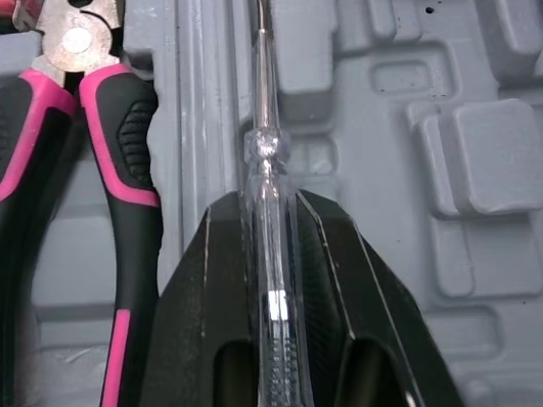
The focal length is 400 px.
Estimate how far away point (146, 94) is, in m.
0.116
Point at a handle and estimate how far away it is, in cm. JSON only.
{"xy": [33, 107], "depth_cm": 11.2}
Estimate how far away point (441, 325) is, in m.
0.110
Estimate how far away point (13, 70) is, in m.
0.125
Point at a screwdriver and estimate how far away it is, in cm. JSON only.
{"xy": [284, 399], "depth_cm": 7.4}
